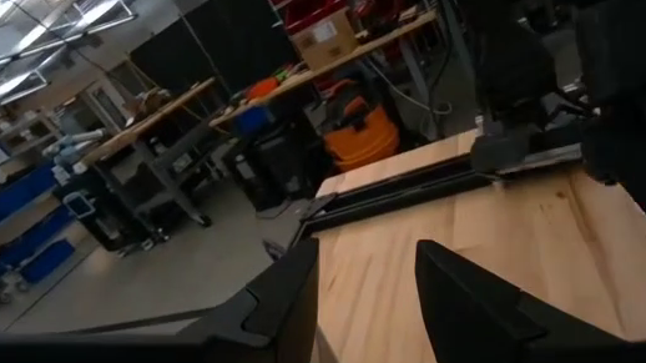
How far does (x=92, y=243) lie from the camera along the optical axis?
189.00 inches

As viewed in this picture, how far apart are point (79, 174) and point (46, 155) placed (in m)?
0.36

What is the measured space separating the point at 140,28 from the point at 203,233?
9.963 feet

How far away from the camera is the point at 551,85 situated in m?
0.46

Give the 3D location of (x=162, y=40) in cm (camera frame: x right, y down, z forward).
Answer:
(-189.4, -166.9, 487.5)

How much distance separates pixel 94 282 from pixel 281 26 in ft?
10.49

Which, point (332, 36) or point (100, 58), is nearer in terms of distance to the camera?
point (332, 36)

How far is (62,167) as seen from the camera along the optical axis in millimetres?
3640

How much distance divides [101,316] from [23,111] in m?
3.41

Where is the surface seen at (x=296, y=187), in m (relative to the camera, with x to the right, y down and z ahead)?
(-0.195, 0.048, 3.016)

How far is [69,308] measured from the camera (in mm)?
3599

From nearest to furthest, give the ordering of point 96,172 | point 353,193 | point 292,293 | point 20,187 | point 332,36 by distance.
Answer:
point 292,293 → point 353,193 → point 332,36 → point 96,172 → point 20,187

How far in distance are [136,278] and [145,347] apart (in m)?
3.79

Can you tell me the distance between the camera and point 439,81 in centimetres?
340.4

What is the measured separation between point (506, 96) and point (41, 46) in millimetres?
5995

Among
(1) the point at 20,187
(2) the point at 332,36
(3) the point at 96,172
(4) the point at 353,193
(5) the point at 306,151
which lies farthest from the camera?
(1) the point at 20,187

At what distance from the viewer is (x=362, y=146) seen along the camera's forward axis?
2.62 metres

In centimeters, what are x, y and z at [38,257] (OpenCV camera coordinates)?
(-313.2, 83.9, 450.4)

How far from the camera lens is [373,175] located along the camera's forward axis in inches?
29.01

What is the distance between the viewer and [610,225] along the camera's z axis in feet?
1.26

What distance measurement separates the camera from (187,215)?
3.65 metres

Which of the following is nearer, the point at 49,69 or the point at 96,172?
the point at 96,172

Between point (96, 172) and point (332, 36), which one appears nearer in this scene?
point (332, 36)
